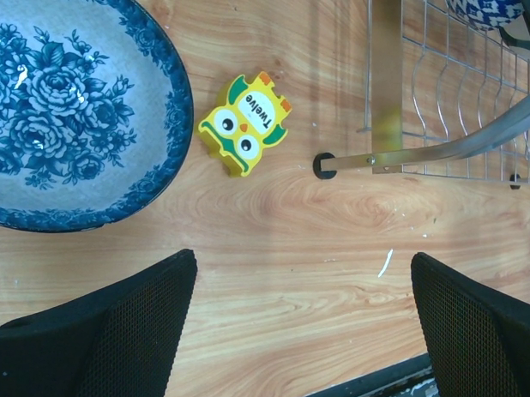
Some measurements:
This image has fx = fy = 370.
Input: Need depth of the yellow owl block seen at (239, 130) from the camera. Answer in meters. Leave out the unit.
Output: 0.26
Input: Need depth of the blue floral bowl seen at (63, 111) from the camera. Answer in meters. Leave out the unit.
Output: 0.20
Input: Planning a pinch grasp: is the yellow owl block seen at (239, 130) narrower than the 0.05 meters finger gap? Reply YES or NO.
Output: NO
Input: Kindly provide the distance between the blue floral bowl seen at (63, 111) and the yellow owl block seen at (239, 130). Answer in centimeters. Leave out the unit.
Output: 10
